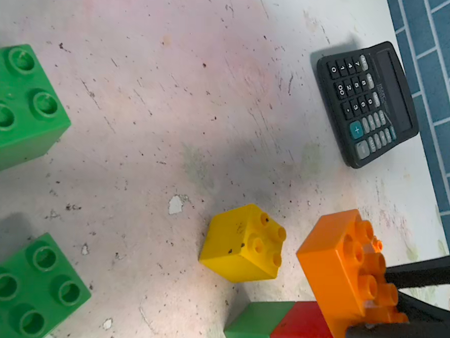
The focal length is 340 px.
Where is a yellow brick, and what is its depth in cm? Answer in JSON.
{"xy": [245, 237], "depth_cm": 19.0}
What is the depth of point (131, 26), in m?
0.212
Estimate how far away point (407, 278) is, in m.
0.163
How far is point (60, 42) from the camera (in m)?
0.178
